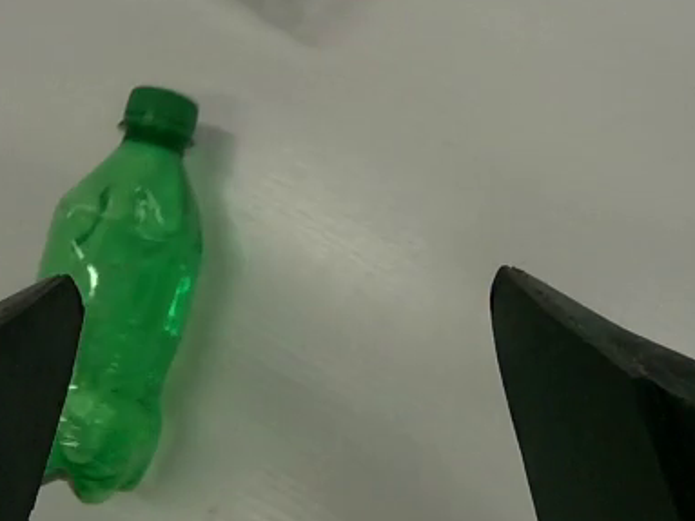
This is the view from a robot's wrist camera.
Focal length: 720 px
the point at column 100, row 89 camera distance: 13 in.
the point at column 218, row 17 depth (from camera): 13 in.
the point at column 358, row 19 / the point at column 681, row 33 distance: 6 in.
the point at column 334, row 265 depth value: 12 in.
depth to the point at column 146, row 503: 12 in.
range to the point at column 40, row 109: 14 in.
estimated depth of the point at column 681, row 33: 12 in.
